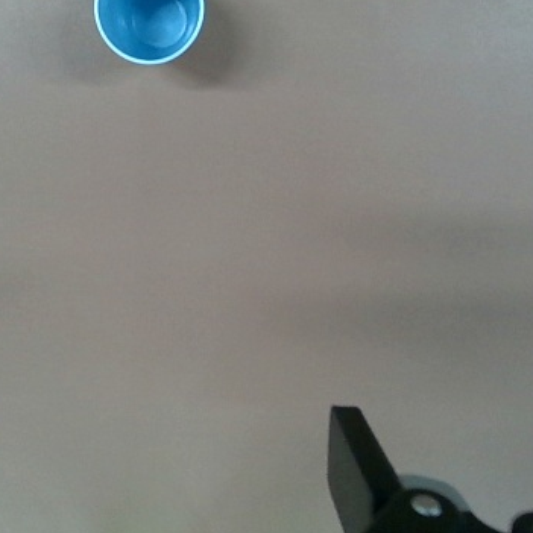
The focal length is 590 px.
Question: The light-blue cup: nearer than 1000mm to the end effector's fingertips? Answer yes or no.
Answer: yes

